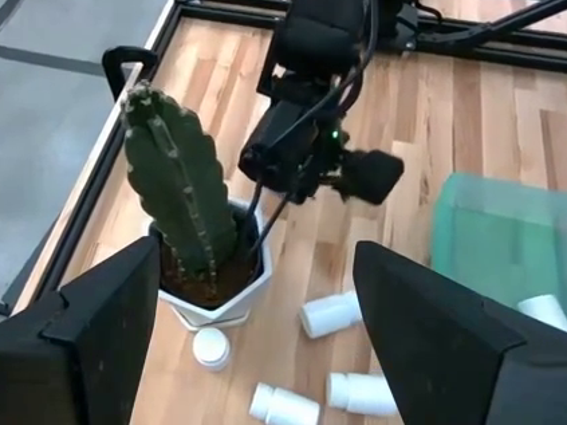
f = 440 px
> Scanning the image column by column from right to left, which do you reach first, the tall green cactus or the white bottle at (x=330, y=313)?
The white bottle.
> If a fog effect that thickens with distance were added to this image, which of the tall green cactus or the white bottle at (x=330, y=313) would look more washed out?
The white bottle.
> A pointer held at the white bottle at (x=330, y=313) should indicate the tall green cactus. Which way in the image does it aim horizontally, right or left?
Left.
> Compared with the white bottle at (x=330, y=313), does the tall green cactus have more room between it and the photo's top edge?
No.
> Calling sorted(objects, key=lambda o: o.y) on pixel coordinates with y pointing down, which is last, the tall green cactus or the white bottle at (x=330, y=313)?
The white bottle.
> Would `dist(the tall green cactus) < dist(the white bottle at (x=330, y=313))` evaluate to true, with dist measured from the camera?
Yes.
